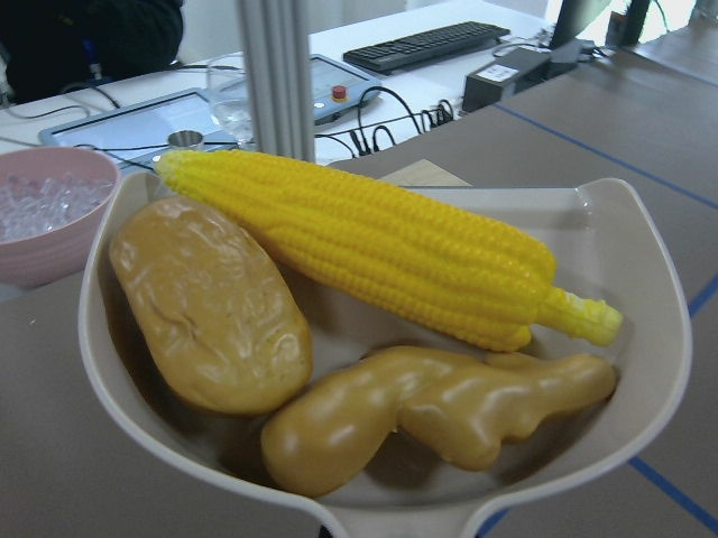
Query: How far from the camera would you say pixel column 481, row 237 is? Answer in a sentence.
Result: The distance between the lens and pixel column 481, row 237 is 183mm.
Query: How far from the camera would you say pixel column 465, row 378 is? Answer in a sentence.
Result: The distance between the lens and pixel column 465, row 378 is 172mm.
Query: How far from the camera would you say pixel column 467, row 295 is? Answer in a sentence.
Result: The distance between the lens and pixel column 467, row 295 is 184mm.
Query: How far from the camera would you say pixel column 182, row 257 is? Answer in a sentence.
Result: The distance between the lens and pixel column 182, row 257 is 171mm.
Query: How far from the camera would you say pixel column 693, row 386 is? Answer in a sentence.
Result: The distance between the lens and pixel column 693, row 386 is 425mm.
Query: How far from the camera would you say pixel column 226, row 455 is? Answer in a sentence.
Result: The distance between the lens and pixel column 226, row 455 is 171mm.
